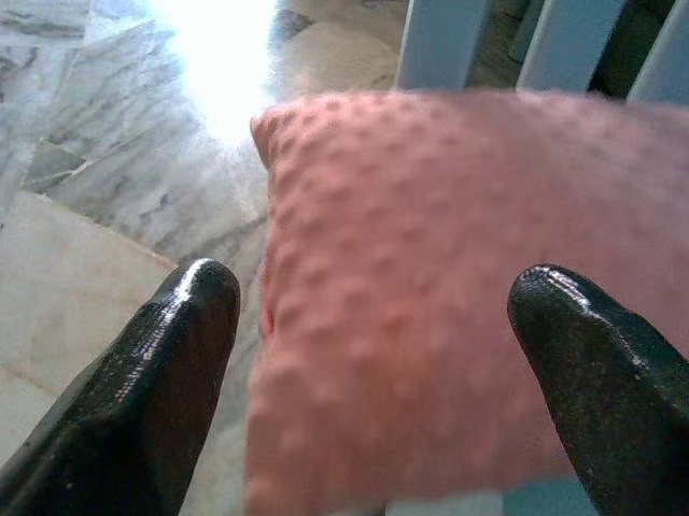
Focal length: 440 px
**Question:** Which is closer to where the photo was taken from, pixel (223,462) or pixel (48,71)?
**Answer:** pixel (223,462)

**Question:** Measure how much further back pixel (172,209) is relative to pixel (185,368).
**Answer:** 62.6 centimeters

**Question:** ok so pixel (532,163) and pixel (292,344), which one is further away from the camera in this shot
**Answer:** pixel (532,163)

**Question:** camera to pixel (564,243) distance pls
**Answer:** 18.1 centimeters

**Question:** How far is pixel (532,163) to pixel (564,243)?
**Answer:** 4.9 centimeters

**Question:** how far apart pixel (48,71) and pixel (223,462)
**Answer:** 87.6 centimeters

